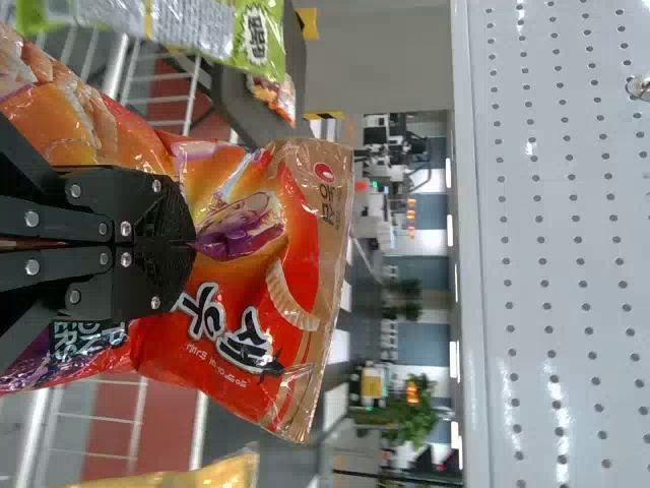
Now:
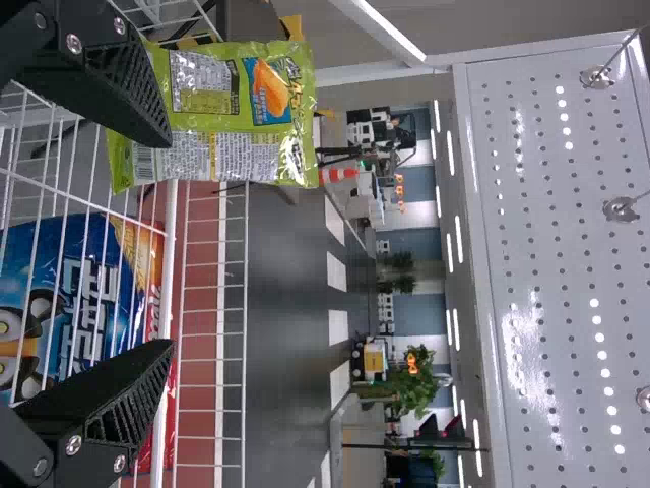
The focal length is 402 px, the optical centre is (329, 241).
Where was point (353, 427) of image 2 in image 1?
[346, 452]
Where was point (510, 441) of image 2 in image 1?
[488, 367]
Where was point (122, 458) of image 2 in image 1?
on the gripper
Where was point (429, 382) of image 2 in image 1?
[428, 414]
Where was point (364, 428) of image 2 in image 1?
[357, 454]
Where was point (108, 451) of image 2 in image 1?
on the gripper
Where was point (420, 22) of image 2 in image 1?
[438, 23]
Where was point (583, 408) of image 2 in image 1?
[588, 328]
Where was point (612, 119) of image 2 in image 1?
out of view
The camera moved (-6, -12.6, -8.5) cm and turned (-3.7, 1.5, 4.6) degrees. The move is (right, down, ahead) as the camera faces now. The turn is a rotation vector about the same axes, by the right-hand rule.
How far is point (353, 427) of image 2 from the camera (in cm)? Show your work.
In image 1: (346, 452)
Lens distortion: small
With the camera's turn undone = (346, 452) rotated by (3.7, -1.5, -4.6) degrees = (350, 418)
Shift in y = 418 - 427 = -9 px, too small to triangulate
Depth ~ 576.0 cm
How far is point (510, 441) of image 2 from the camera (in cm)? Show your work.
In image 1: (488, 367)
Lens distortion: small
With the camera's turn undone = (488, 367) rotated by (3.7, -1.5, -4.6) degrees = (482, 326)
Shift in y = 326 - 441 = -115 px
Pixels from centre = 326 - 241 = 85 px
Depth = (focal length * move down - pixels from centre * move ahead) / shift = (402 * (-12.6) - 85 * (-8.5)) / (-115) = (-5065.2 - (-722.5)) / (-115) = -4342.7 / (-115) = 37.8 cm
